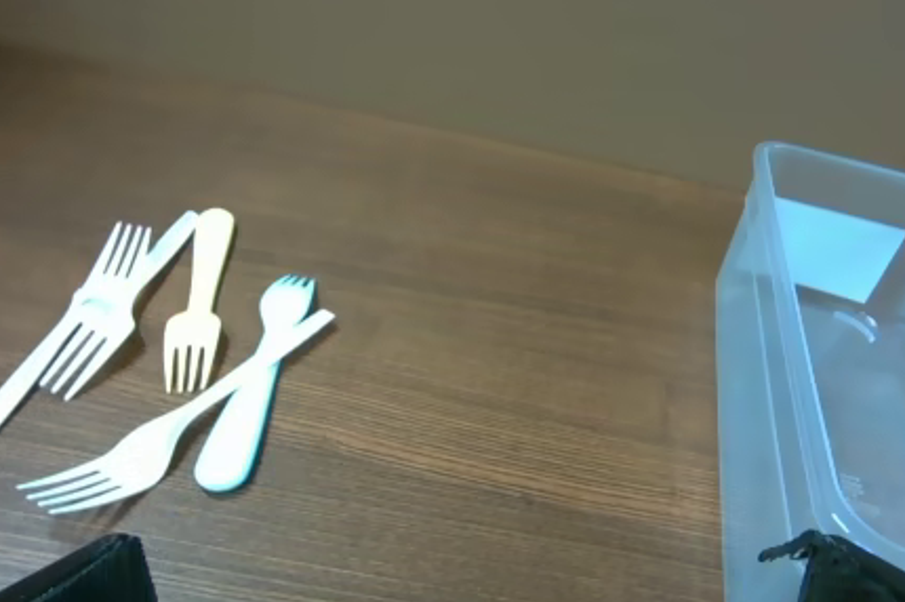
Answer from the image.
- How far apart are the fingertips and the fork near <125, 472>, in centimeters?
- about 23.5 cm
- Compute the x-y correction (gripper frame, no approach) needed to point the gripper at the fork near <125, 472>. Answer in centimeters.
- 14.5 cm to the left, 10.5 cm down
